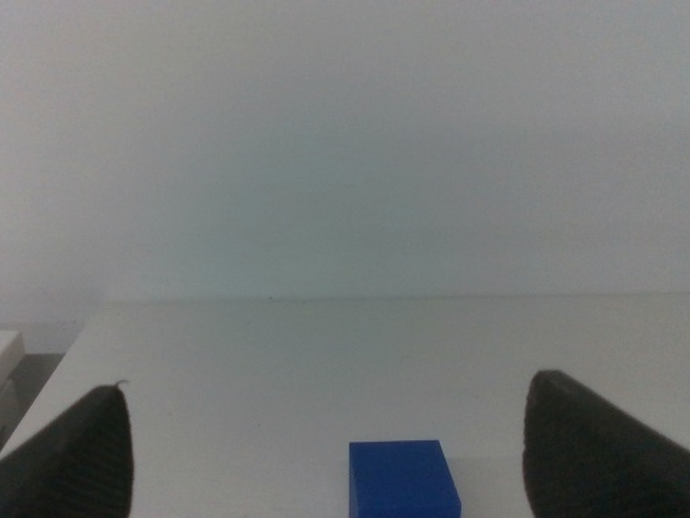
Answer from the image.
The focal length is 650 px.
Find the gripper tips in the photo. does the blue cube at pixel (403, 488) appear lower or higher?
Lower.
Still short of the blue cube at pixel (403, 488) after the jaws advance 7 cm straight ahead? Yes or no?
Yes.
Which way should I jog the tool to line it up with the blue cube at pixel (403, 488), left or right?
Right.
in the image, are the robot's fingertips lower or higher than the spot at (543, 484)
Higher.
